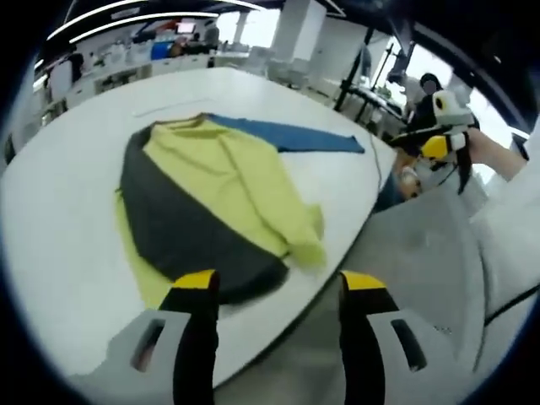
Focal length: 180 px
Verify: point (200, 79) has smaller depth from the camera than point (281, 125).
No.

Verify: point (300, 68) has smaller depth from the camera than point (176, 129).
No.

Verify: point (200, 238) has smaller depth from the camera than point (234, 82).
Yes.

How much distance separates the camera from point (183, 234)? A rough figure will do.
18 centimetres.

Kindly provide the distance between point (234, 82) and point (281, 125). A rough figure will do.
48 centimetres.

